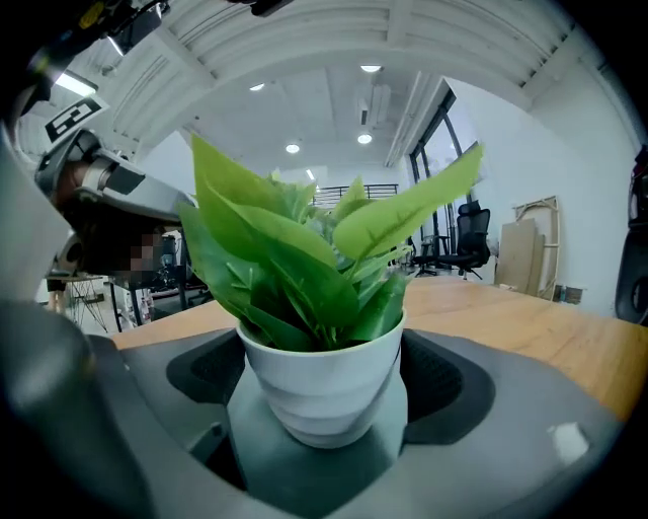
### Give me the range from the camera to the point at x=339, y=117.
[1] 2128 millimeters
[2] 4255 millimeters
2

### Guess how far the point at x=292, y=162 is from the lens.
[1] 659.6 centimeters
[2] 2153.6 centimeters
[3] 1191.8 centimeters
1

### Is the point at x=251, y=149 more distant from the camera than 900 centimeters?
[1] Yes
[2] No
2

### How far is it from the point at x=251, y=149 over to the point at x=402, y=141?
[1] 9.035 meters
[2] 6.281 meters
2

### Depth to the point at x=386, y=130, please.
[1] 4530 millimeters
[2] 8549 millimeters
1

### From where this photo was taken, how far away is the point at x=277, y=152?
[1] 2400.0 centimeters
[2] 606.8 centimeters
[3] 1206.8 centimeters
2

